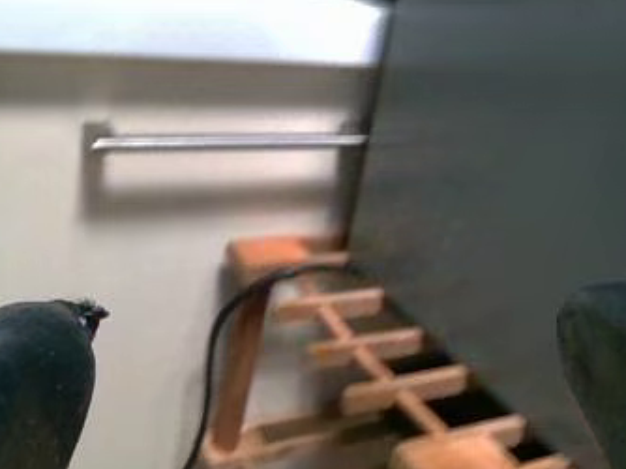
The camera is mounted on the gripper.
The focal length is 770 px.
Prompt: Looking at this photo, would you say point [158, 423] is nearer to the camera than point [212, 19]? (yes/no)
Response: no

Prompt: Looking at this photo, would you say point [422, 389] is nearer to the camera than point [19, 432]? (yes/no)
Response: no

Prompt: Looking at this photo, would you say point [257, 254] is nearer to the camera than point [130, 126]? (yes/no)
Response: no

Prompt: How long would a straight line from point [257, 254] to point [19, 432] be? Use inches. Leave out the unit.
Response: 17.0

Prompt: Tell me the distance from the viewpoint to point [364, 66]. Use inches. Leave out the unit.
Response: 19.5

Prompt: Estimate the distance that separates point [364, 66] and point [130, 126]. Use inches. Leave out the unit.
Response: 6.1

